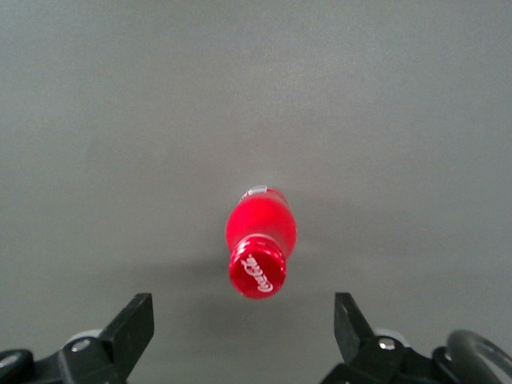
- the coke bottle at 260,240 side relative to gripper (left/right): Right
